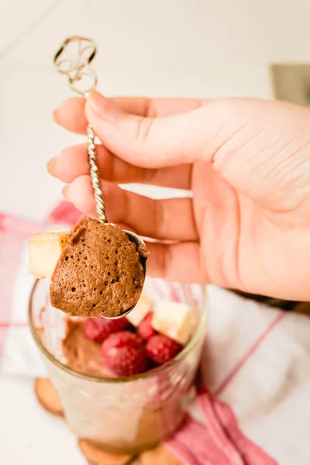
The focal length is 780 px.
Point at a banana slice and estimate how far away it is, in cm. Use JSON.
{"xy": [46, 252], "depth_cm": 31.8}
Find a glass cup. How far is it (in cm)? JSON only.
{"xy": [122, 397], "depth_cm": 36.4}
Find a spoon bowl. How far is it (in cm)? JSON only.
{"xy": [143, 264], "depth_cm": 32.2}
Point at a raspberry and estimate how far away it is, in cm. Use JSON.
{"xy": [103, 328], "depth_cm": 38.7}
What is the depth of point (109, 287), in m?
0.304
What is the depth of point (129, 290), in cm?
30.6
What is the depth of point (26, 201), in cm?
47.6
